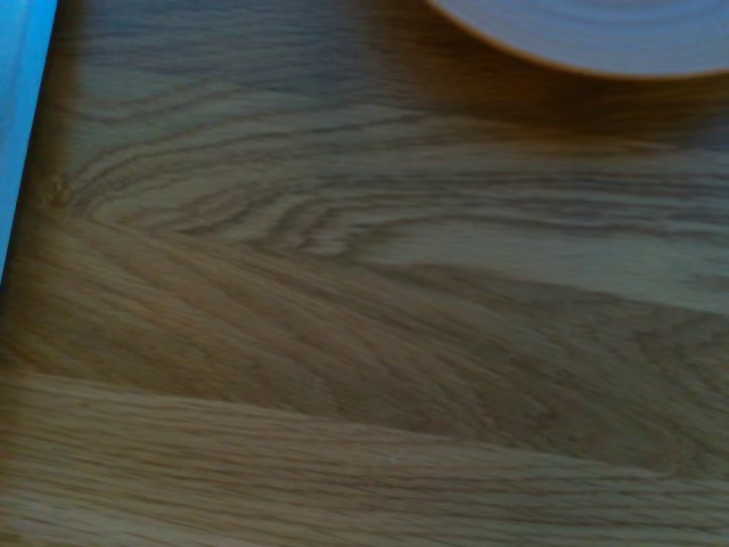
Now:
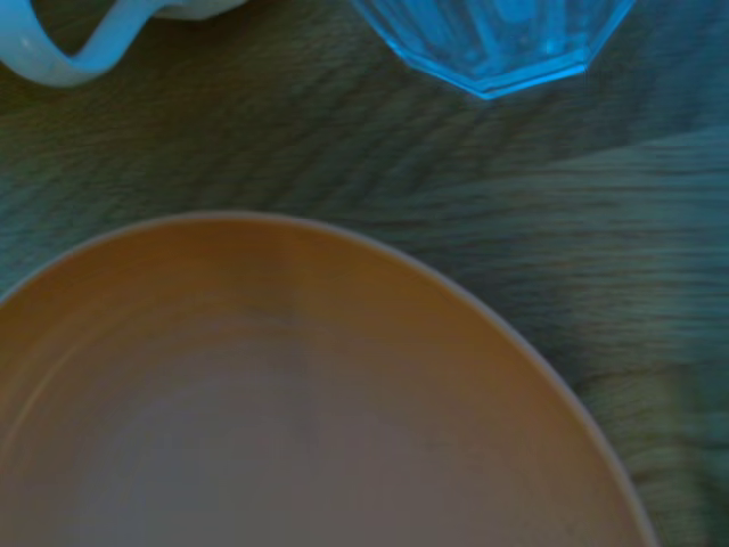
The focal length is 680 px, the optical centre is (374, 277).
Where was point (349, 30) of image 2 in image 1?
out of view
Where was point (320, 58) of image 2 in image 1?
out of view
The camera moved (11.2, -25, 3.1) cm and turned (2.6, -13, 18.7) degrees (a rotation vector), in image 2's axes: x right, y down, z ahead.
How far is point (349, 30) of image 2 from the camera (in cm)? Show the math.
Same point in image 1: out of view, so can't triangulate
Depth ≈ 17.9 cm
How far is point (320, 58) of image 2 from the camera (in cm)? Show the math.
Same point in image 1: out of view, so can't triangulate
Depth ≈ 18.1 cm
